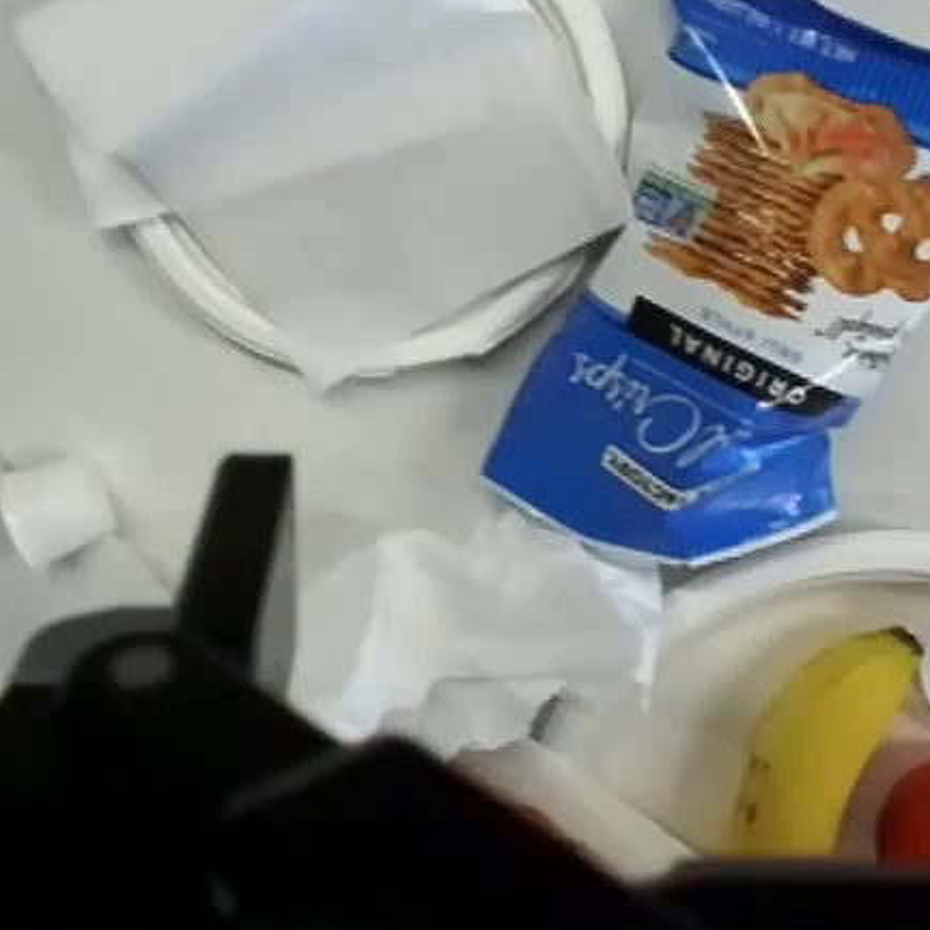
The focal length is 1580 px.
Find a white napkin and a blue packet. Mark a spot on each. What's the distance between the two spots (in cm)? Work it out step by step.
White napkin: at (347, 121), depth ≈ 45.8 cm
Blue packet: at (767, 248), depth ≈ 44.4 cm
Difference across the image ≈ 12.5 cm
Depth difference = 45.8 - 44.4 = 1.4 cm
Straight-line distance = √(difference across the image² + depth difference²) = √(12.5² + 1.4²) = 12.6 cm
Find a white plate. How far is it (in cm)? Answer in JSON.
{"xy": [590, 20], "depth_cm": 45.8}
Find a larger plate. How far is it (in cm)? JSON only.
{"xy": [864, 558], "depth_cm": 50.7}
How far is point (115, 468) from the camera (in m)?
0.52
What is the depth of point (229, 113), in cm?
44.5
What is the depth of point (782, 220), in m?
0.44
